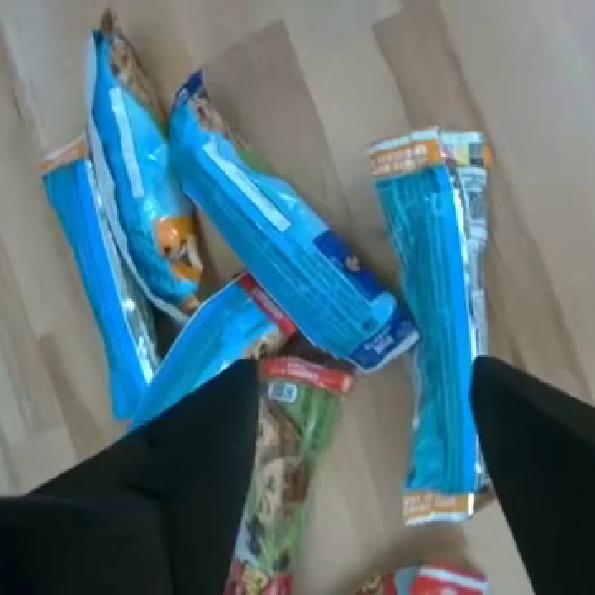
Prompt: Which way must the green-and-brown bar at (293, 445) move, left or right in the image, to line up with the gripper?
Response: right

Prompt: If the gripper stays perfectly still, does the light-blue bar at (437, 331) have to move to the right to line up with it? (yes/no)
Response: no

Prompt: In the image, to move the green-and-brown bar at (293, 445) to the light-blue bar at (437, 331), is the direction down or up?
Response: up

